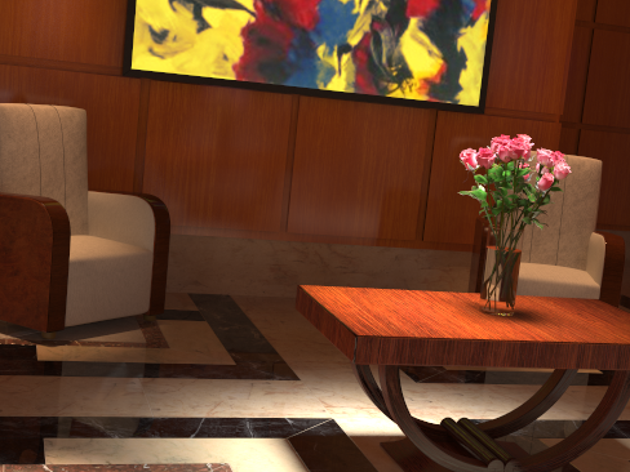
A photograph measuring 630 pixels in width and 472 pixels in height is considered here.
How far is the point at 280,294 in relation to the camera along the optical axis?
6419 millimetres

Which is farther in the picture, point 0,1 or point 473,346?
point 0,1

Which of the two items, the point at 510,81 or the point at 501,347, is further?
the point at 510,81

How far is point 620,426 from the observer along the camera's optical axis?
447 cm

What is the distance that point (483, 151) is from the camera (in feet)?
11.7

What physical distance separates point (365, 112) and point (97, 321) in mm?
1911

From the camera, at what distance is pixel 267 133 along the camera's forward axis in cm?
622

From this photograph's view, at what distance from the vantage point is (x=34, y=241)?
4.95 m

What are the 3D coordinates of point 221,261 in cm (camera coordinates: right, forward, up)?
(-51, 631, -14)

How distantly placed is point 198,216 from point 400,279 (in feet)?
4.04

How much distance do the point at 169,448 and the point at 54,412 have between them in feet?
1.68

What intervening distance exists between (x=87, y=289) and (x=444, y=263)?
233 centimetres

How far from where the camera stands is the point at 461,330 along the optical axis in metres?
3.43

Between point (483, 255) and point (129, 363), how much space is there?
1913 mm

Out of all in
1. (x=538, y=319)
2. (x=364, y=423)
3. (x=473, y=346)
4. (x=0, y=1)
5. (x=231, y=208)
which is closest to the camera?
(x=473, y=346)

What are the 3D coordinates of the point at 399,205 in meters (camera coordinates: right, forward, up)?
(0.48, 6.47, 0.17)

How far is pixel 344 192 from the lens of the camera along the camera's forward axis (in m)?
6.38

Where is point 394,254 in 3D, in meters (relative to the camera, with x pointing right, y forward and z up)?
(0.46, 6.55, -0.11)

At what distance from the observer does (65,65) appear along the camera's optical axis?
5929 mm

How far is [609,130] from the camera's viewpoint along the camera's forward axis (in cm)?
915

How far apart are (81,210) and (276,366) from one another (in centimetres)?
134

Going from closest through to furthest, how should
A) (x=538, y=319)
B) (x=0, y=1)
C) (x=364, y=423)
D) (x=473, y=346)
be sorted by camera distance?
(x=473, y=346) < (x=538, y=319) < (x=364, y=423) < (x=0, y=1)
